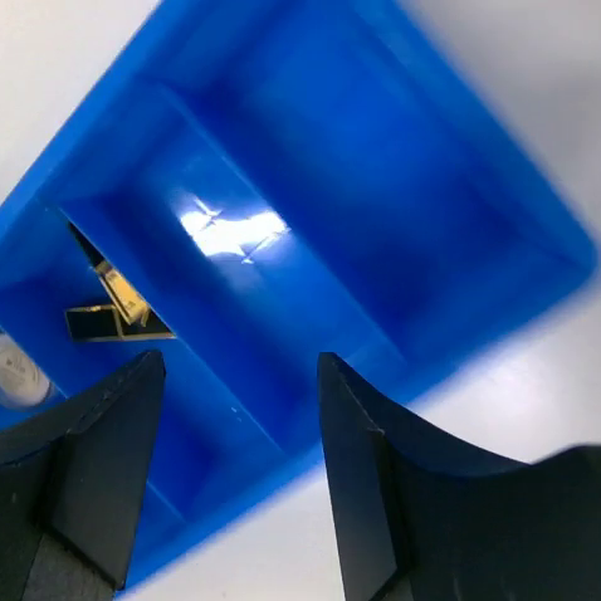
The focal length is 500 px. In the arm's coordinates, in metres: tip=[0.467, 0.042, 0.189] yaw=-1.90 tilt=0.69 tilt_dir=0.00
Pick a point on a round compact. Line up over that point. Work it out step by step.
Round compact: pixel (15, 382)
Going straight down, the gripper lands at: (316, 274)
Offset right in the image ≈ -0.200 m
Offset up in the image ≈ -0.080 m
Image right, in the arm's axes = (cos(yaw), sin(yaw)) = (cos(-1.90), sin(-1.90)) = (-0.323, -0.946)
Image up, in the arm's axes = (-sin(yaw), cos(yaw)) = (0.946, -0.323)
Move = offset right × image right + offset up × image up = -0.200 × (-0.323, -0.946) + (-0.080) × (0.946, -0.323) = (-0.011, 0.215) m
Goal = tip + move = (0.467, 0.042) + (-0.011, 0.215) = (0.456, 0.257) m
Length of the move = √((-0.011)² + 0.215²) = 0.215 m
Lined up to begin with (within 0.02 m)? 0.215 ≥ 0.02, so no
